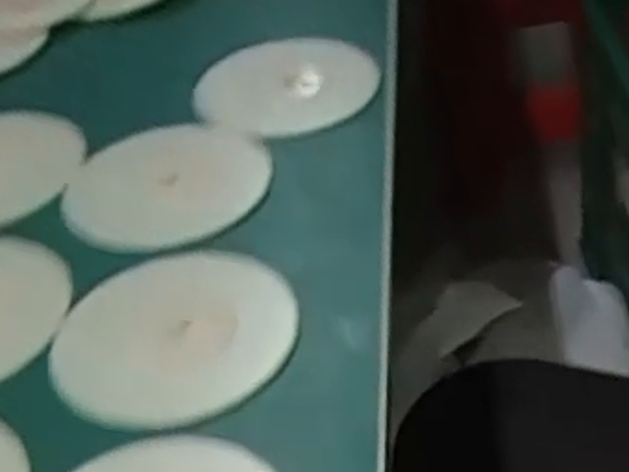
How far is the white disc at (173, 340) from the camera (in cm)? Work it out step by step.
Edges: (52, 382), (296, 299)
Actual size ≈ 9.4 cm
Apparent size = √((296 - 52)² + (382 - 299)²) = 258 px
Focal length ≈ 1060 px
Distance = focal length · actual size / apparent size = 1060 · 9.4 / 258 = 38.6 cm
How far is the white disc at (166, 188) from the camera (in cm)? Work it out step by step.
Edges: (64, 221), (268, 152)
Actual size ≈ 9.4 cm
Apparent size = √((268 - 64)² + (221 - 152)²) = 215 px
Distance = focal length · actual size / apparent size = 1060 · 9.4 / 215 = 46.3 cm
